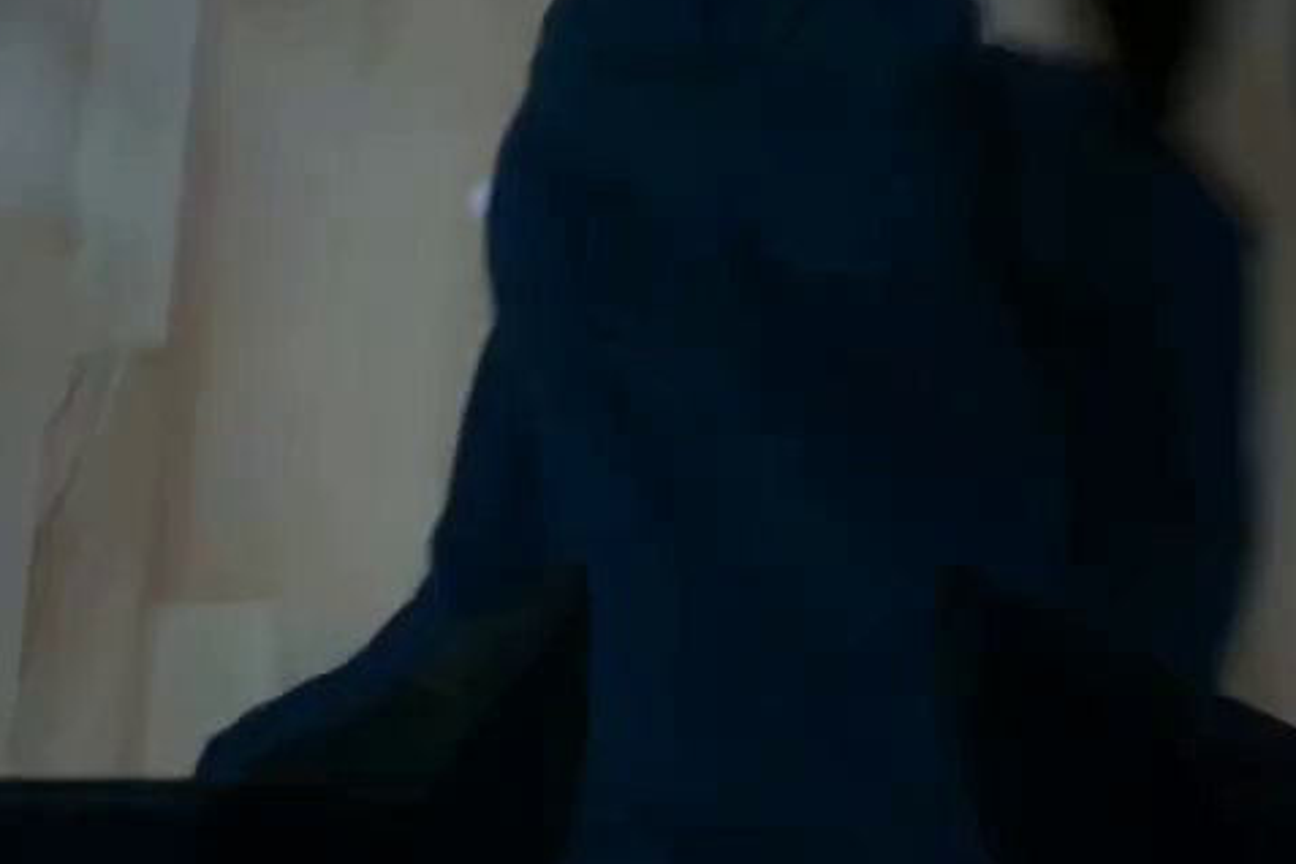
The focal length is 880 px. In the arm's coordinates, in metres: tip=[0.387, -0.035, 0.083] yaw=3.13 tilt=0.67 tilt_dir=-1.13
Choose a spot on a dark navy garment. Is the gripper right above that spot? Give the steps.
Dark navy garment: at (857, 376)
Where the gripper would land: (847, 624)
Gap right in the image ≈ 0.004 m
Gap up in the image ≈ 0.053 m
Image right, in the arm's axes = (cos(yaw), sin(yaw)) = (cos(3.13), sin(3.13)) = (-1.000, 0.012)
Image up, in the arm's axes = (-sin(yaw), cos(yaw)) = (-0.012, -1.000)
Move = gap right × image right + gap up × image up = 0.004 × (-1.000, 0.012) + 0.053 × (-0.012, -1.000) = (-0.005, -0.053) m
New position = tip + move = (0.387, -0.035) + (-0.005, -0.053) = (0.382, -0.088) m
Length of the move = √((-0.005)² + (-0.053)²) = 0.053 m
Lined up (within 0.02 m)? 0.053 ≥ 0.02, so no
